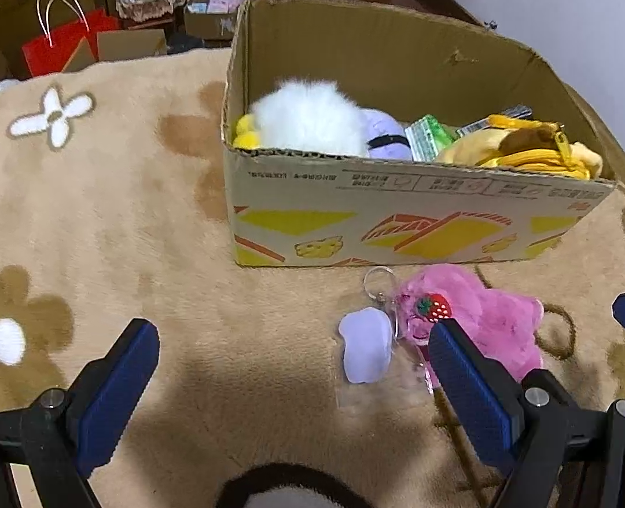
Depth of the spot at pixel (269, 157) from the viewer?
The camera is 130 millimeters from the spot at pixel (269, 157).
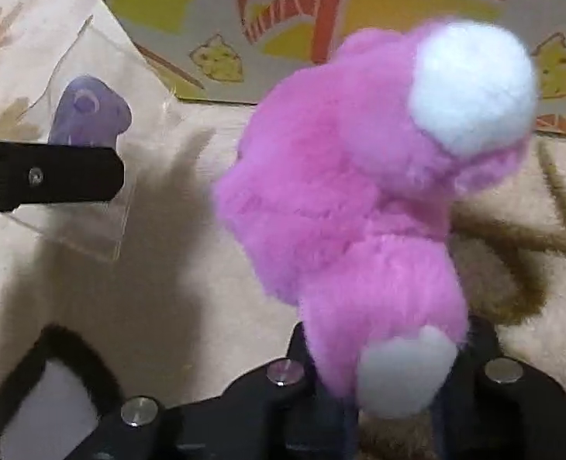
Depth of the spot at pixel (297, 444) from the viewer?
The camera is 75 millimeters from the spot at pixel (297, 444).
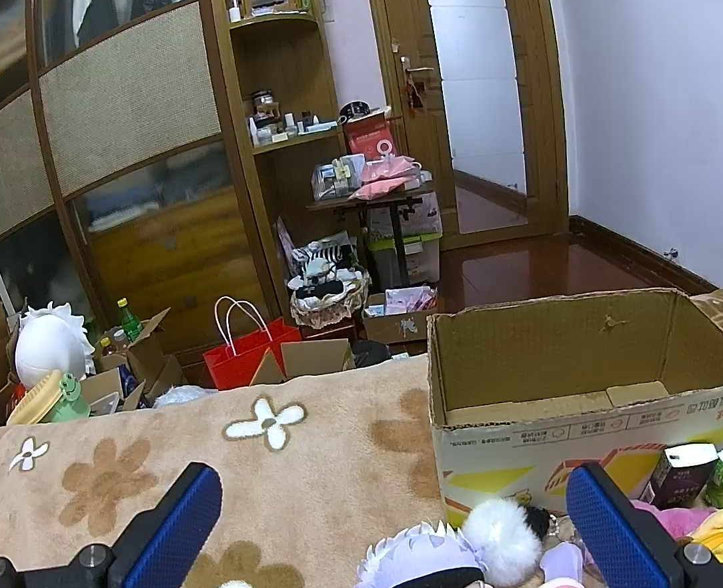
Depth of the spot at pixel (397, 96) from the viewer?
The camera is 1734 millimeters from the spot at pixel (397, 96).
